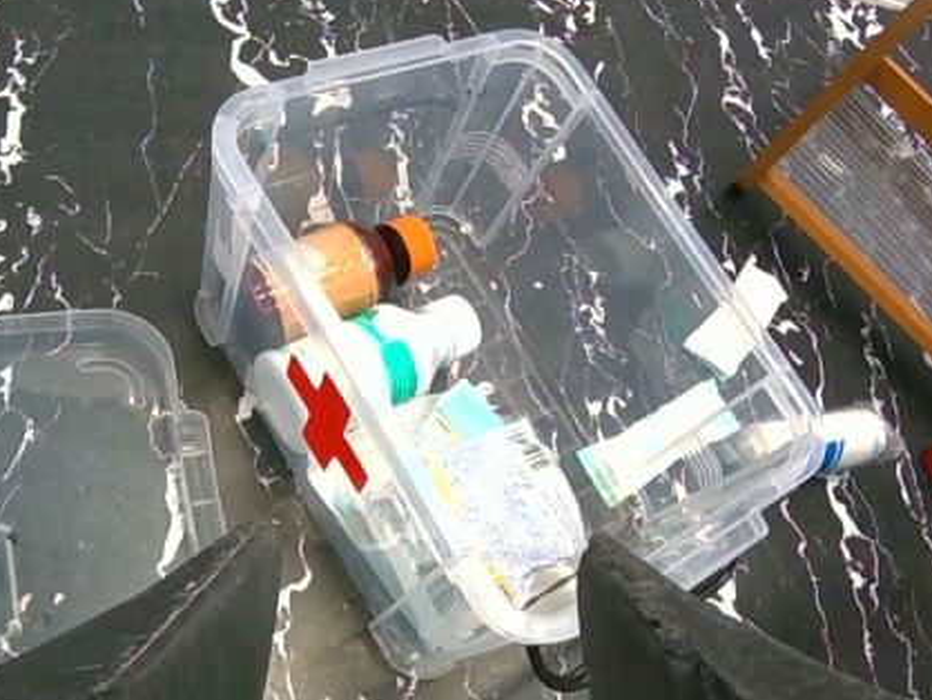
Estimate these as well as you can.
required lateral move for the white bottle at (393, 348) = Left
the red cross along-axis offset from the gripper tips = 13.3 centimeters
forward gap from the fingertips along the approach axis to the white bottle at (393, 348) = 18.8 centimeters
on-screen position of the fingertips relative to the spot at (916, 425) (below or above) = Below
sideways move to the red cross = 4.0 centimeters to the left
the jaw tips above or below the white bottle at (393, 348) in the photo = Below
